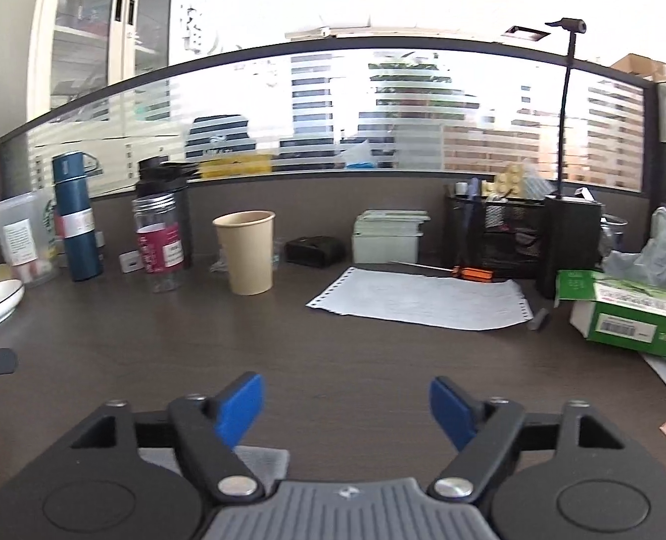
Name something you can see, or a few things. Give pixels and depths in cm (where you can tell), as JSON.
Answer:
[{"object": "black mesh organiser", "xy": [496, 232]}, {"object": "desk", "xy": [342, 344], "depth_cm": 33.4}, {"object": "towel", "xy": [263, 462], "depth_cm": 20.1}, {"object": "green tissue box", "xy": [639, 321], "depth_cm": 24.7}]

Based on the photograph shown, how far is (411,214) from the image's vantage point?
54.5cm

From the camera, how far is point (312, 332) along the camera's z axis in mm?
357

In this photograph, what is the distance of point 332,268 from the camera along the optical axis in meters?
0.532

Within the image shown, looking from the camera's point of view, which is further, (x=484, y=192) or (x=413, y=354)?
(x=484, y=192)

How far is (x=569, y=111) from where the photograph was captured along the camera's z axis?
0.471m

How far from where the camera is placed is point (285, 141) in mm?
565

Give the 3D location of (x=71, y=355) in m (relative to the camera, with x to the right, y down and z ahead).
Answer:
(-0.290, 0.089, 0.321)

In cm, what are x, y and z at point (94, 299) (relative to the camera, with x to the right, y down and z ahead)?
(-35.9, 3.9, 46.6)

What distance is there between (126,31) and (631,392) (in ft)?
5.045

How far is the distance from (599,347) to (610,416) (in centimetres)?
10.7

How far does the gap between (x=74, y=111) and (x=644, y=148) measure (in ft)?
3.693

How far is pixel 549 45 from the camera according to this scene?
342.5cm

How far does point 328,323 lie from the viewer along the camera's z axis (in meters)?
0.373

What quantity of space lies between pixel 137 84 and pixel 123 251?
33.1 cm

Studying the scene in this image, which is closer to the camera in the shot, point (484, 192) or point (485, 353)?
point (485, 353)

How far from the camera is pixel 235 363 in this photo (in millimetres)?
309

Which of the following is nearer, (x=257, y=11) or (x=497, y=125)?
(x=497, y=125)
